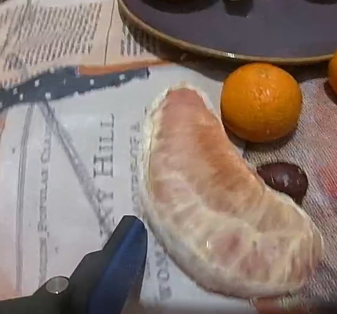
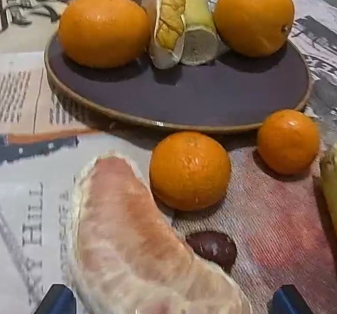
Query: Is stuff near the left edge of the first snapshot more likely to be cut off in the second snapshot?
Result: yes
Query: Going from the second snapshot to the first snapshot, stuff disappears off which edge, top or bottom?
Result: top
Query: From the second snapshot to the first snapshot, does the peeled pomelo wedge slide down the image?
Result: no
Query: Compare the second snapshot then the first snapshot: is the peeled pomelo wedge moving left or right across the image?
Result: right
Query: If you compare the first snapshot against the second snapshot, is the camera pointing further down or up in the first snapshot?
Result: down
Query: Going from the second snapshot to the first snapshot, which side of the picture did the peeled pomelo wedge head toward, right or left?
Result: right
